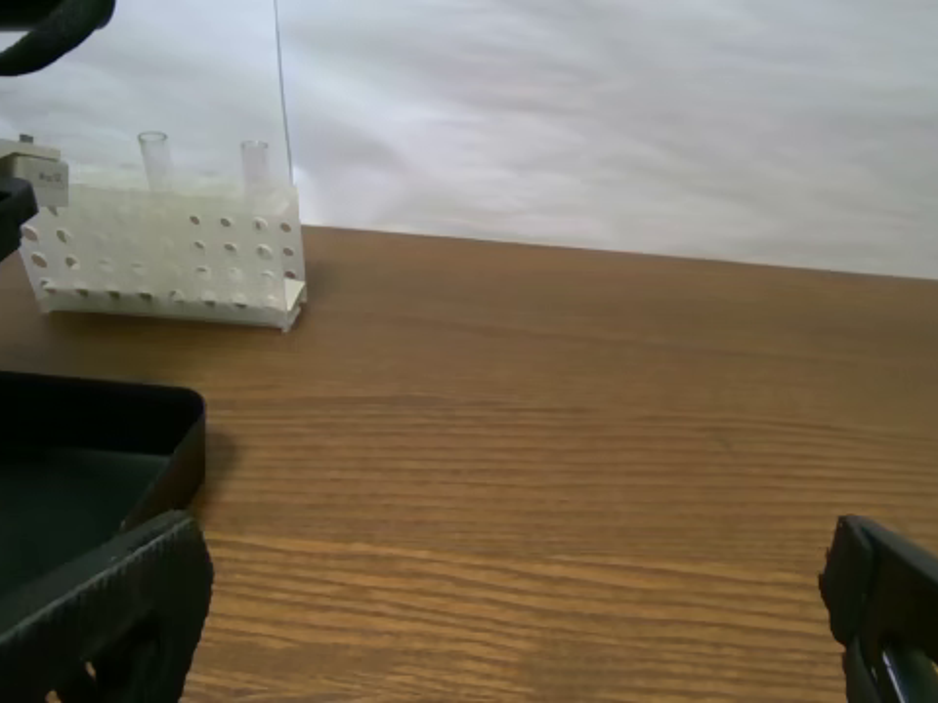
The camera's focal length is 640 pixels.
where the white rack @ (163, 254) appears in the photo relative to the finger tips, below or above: above
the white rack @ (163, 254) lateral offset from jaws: left: 26 centimetres
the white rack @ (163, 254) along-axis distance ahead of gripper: 32 centimetres
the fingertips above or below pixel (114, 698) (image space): above
